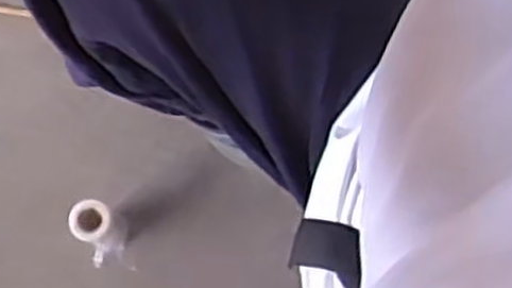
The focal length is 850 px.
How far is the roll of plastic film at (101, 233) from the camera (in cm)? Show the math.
Endpoints: (79, 201), (121, 258)
True span ≈ 7.3 cm
Span in pixels = √((121 - 79)² + (258 - 201)²) = 71 px
Depth = focal length · true span / span in pixels = 850 · 7.3 / 71 = 87.4 cm
